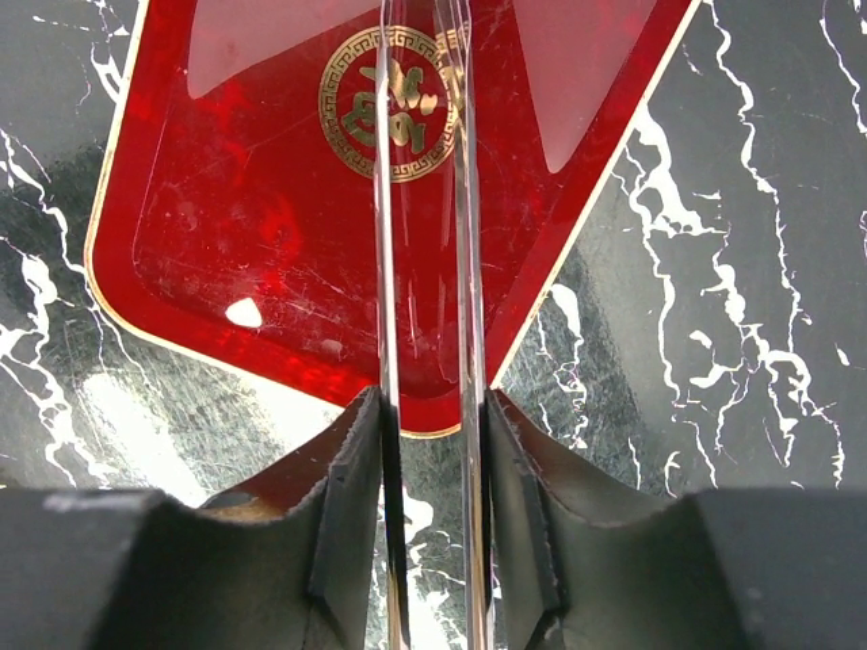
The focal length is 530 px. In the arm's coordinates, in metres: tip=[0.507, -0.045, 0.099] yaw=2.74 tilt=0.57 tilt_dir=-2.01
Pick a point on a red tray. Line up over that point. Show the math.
Red tray: at (230, 243)
Going straight down, the gripper lands at: (431, 317)
Error right in the image ≈ -0.082 m
Error up in the image ≈ 0.034 m
Image right, in the arm's axes = (cos(yaw), sin(yaw)) = (cos(2.74), sin(2.74)) = (-0.920, 0.391)
Image up, in the arm's axes = (-sin(yaw), cos(yaw)) = (-0.391, -0.920)
Move = error right × image right + error up × image up = -0.082 × (-0.920, 0.391) + 0.034 × (-0.391, -0.920) = (0.062, -0.063) m
Target = tip + move = (0.507, -0.045) + (0.062, -0.063) = (0.569, -0.108) m
Distance to move = √(0.062² + (-0.063)²) = 0.088 m
Lined up before the move (within 0.02 m)? 0.088 ≥ 0.02, so no
